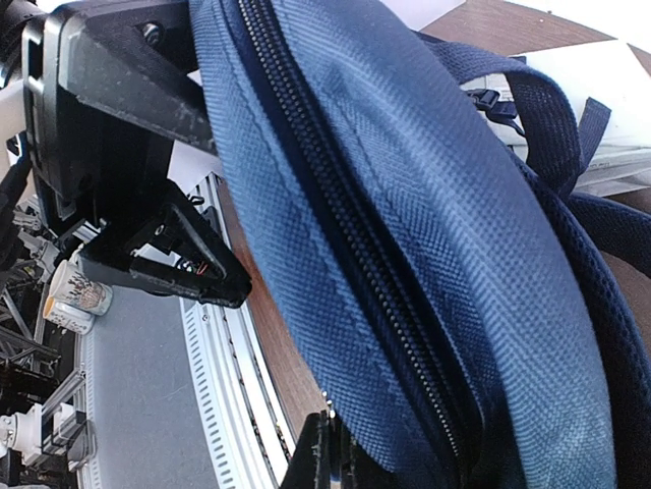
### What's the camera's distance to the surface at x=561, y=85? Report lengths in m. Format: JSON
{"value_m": 0.256}

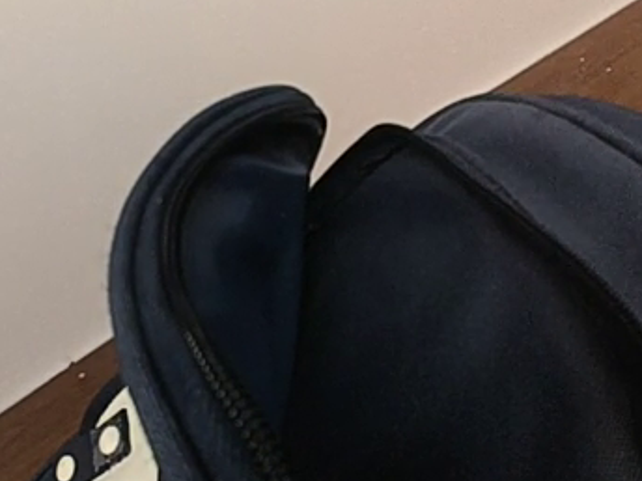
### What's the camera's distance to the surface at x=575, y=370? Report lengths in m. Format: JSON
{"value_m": 0.156}

